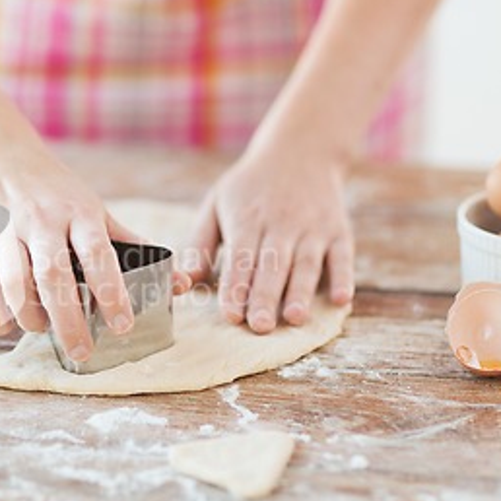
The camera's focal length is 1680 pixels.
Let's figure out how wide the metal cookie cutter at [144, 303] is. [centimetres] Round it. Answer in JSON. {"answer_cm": 7}
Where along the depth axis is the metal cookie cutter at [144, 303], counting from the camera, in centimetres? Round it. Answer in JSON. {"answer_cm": 99}
